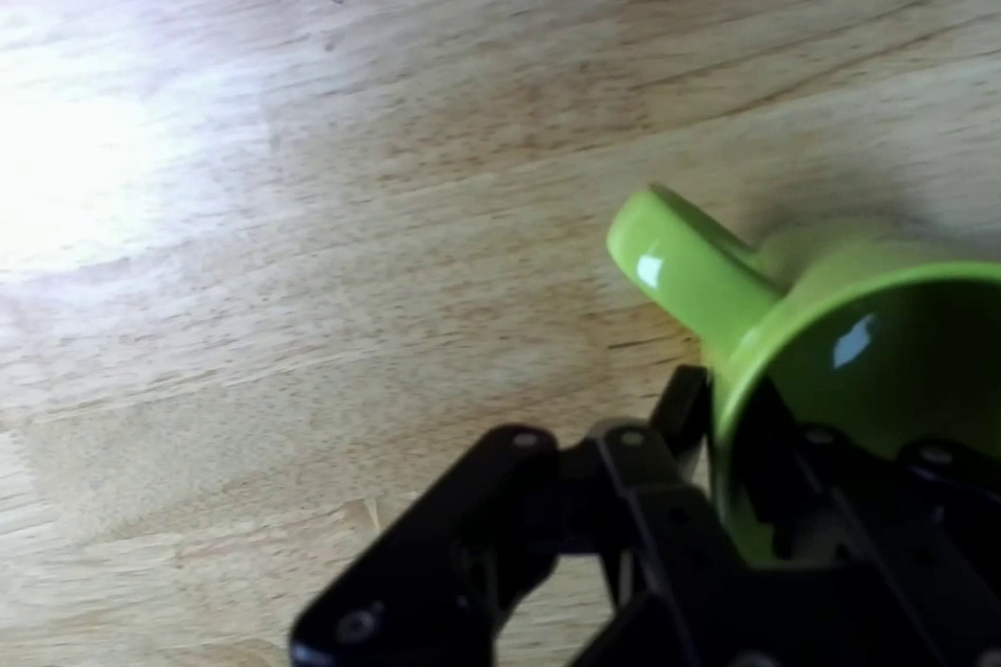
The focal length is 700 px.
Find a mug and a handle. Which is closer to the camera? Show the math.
Mug: pixel (914, 339), depth ≈ 21.0 cm
Handle: pixel (688, 263), depth ≈ 14.7 cm
Compare the depths: 14.7 < 21.0
Answer: handle
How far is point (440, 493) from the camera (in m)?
0.11
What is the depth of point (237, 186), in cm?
22.9
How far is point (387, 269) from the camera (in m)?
0.23
